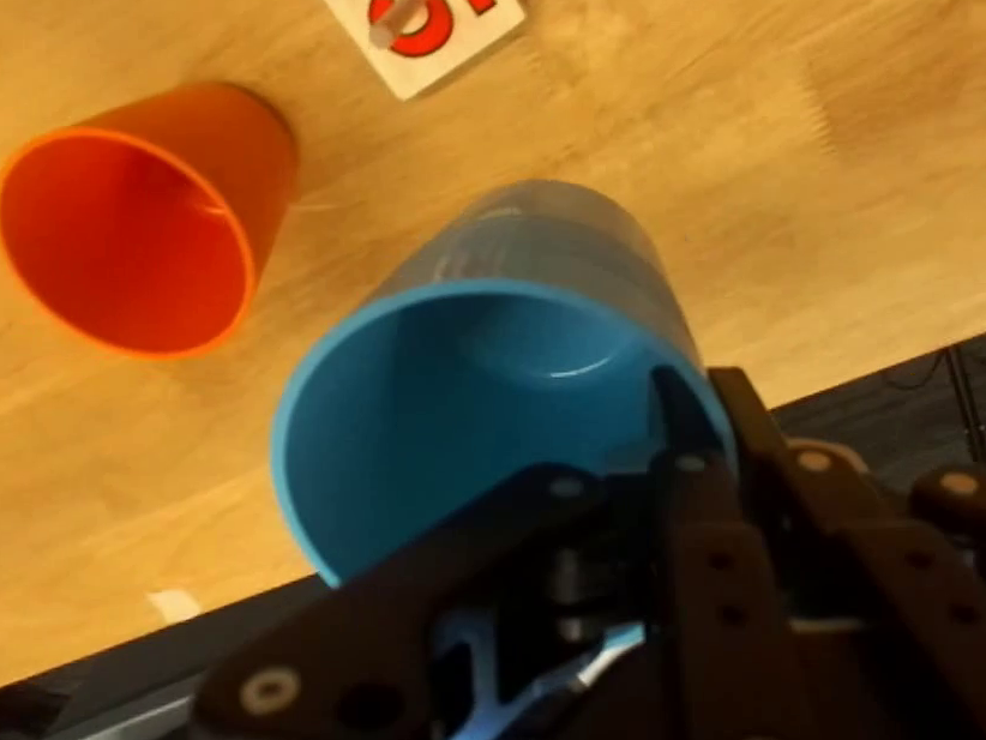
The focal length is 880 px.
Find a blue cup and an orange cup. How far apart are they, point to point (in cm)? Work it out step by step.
Blue cup: at (479, 377), depth ≈ 22.8 cm
Orange cup: at (143, 193), depth ≈ 32.6 cm
Offset across the image ≈ 14.7 cm
Depth offset = 32.6 - 22.8 = 9.8 cm
Straight-line distance = √(offset across the image² + depth offset²) = √(14.7² + 9.8²) = 17.7 cm
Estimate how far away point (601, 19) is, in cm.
30.0
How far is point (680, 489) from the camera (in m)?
0.120
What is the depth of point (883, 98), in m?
0.309
